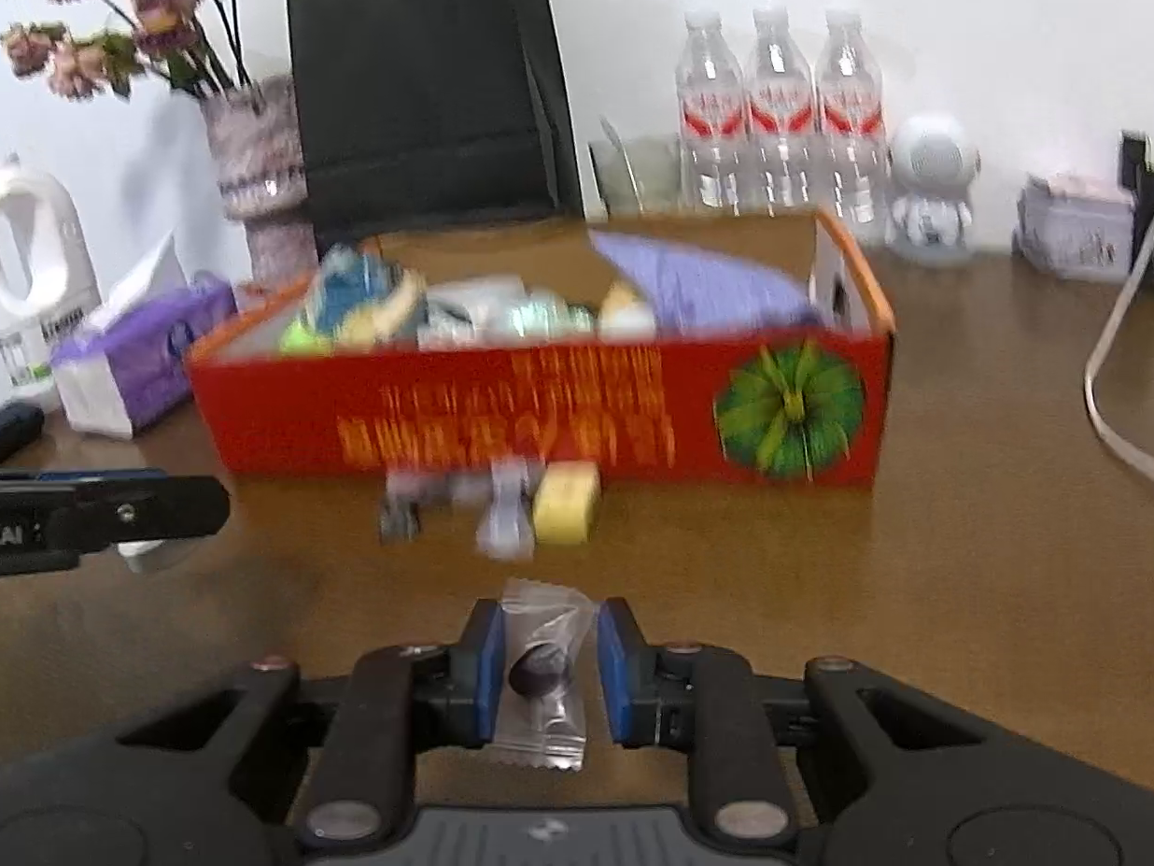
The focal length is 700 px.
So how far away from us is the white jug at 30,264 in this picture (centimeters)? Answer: Around 50.6 cm
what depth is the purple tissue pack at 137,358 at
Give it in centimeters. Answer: Around 42.7 cm
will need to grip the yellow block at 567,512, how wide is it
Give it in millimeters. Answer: Around 26 mm
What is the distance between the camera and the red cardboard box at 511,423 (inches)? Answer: Around 11.4 in
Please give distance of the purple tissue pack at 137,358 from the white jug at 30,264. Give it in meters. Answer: Around 0.245 m
